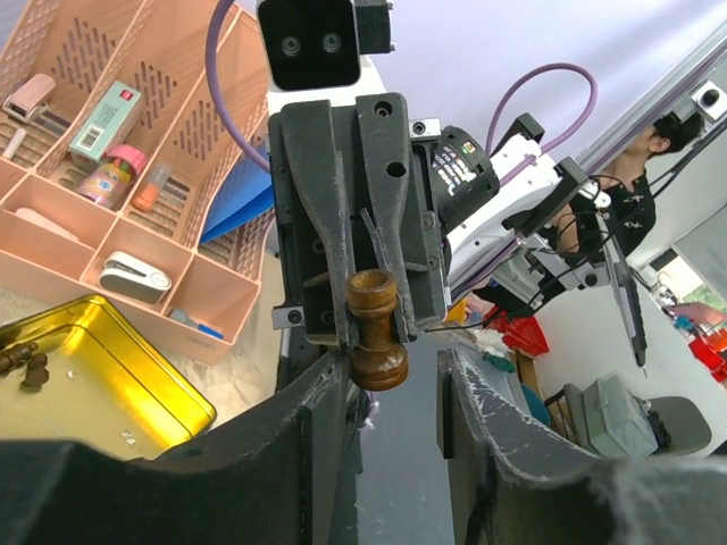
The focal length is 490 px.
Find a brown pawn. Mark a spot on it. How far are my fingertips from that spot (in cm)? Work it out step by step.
Where the fingertips would meet: pixel (398, 360), depth ≈ 14.8 cm
Brown pawn: pixel (378, 358), depth ≈ 13.5 cm
Forward = object depth - fingertip depth = 13.5 - 14.8 = -1.3 cm
Right of the fingertips ≈ -0.5 cm
Down from the fingertips ≈ -0.3 cm
Distance = √(forward² + right² + down²) = √((-1.3)² + (-0.5)² + (-0.3)²) = 1.4 cm
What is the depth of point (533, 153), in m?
0.464
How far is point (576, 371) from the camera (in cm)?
280.0
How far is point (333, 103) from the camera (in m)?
0.227
